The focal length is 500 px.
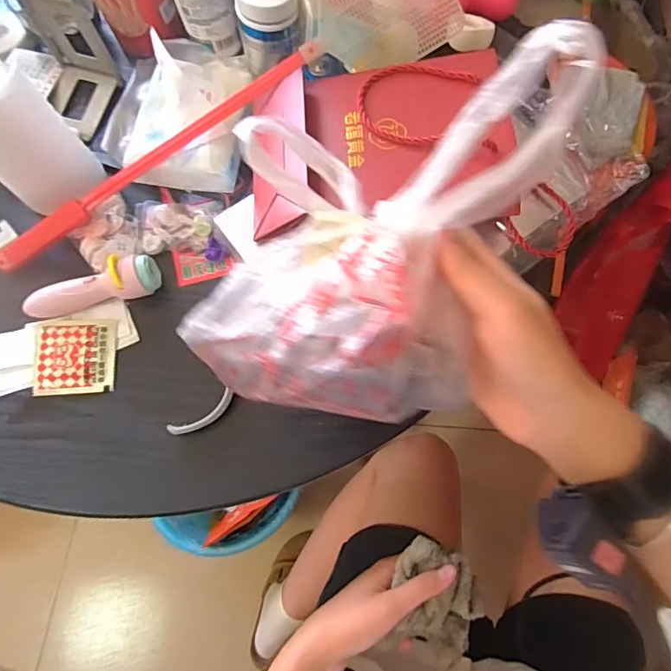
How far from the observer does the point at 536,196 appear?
0.413m

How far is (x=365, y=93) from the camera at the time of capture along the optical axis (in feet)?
1.391

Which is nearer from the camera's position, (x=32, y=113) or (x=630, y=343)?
(x=32, y=113)

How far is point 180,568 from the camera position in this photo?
119.3cm

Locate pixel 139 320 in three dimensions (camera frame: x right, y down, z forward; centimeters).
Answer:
(-16.9, -1.3, 46.8)

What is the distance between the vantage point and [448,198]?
238 millimetres

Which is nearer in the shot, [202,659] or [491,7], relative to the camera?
[491,7]

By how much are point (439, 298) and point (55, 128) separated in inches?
15.05

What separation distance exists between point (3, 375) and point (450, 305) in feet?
1.293

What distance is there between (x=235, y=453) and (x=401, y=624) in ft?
0.632

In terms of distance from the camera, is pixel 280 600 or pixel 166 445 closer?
pixel 166 445

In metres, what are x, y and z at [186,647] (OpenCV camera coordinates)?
(-0.314, 0.684, 1.143)

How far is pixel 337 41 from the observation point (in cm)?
43.5

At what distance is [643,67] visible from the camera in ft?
2.893

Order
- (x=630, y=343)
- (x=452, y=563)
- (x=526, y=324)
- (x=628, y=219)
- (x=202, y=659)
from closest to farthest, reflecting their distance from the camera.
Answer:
(x=526, y=324) → (x=452, y=563) → (x=628, y=219) → (x=630, y=343) → (x=202, y=659)

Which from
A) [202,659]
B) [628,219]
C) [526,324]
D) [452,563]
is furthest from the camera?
[202,659]

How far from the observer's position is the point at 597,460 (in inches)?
9.84

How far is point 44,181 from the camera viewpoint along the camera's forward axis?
47.6cm

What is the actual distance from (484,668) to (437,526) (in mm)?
218

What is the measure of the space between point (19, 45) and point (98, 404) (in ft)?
1.391

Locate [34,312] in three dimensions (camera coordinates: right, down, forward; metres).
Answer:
(-0.250, -0.020, 0.460)

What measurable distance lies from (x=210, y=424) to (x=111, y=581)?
901 mm

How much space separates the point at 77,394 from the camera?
1.469 ft
